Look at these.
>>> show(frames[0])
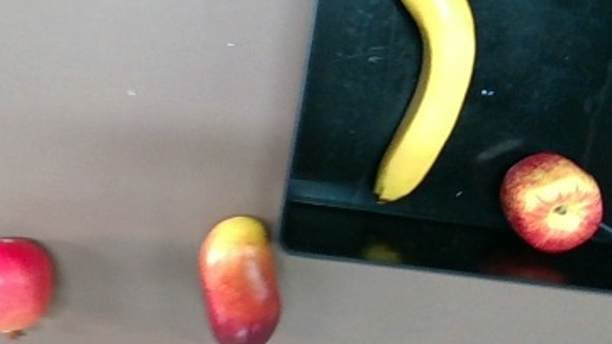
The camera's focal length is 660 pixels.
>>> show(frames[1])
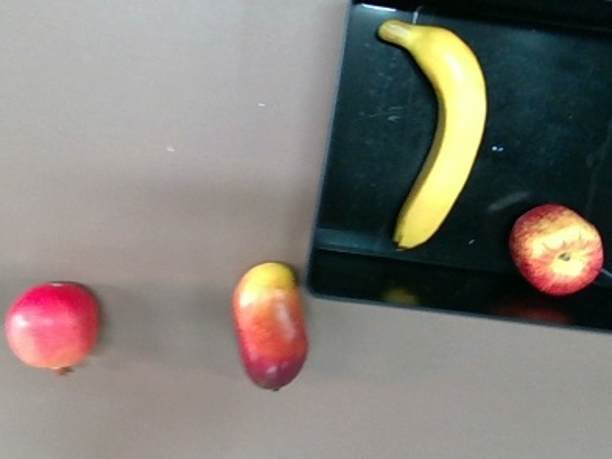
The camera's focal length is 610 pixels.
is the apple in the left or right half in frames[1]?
right
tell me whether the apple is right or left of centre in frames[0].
right
